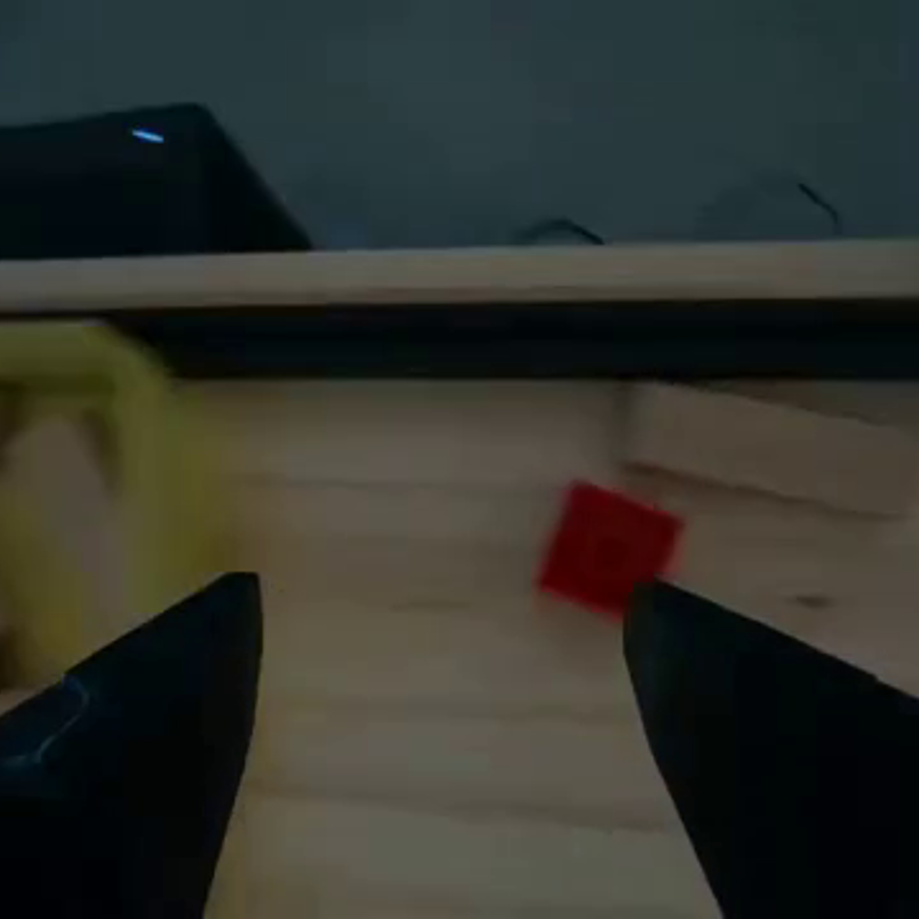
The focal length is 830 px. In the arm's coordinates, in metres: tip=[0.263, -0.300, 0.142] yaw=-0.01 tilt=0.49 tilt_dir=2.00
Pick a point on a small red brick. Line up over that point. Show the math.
Small red brick: pixel (608, 542)
Going straight down, the gripper lands at: (517, 562)
Offset right in the image ~ 0.026 m
Offset up in the image ~ 0.007 m
Image right, in the arm's axes = (cos(yaw), sin(yaw)) = (cos(-0.01), sin(-0.01)) = (1.000, -0.010)
Image up, in the arm's axes = (-sin(yaw), cos(yaw)) = (0.010, 1.000)
Move = offset right * image right + offset up * image up = 0.026 * (1.000, -0.010) + 0.007 * (0.010, 1.000) = (0.026, 0.007) m
Goal = tip + move = (0.263, -0.300) + (0.026, 0.007) = (0.289, -0.293) m
Distance to move = sqrt(0.026**2 + 0.007**2) = 0.027 m
Lined up before the move (within 0.02 m)? 0.027 >= 0.02, so no
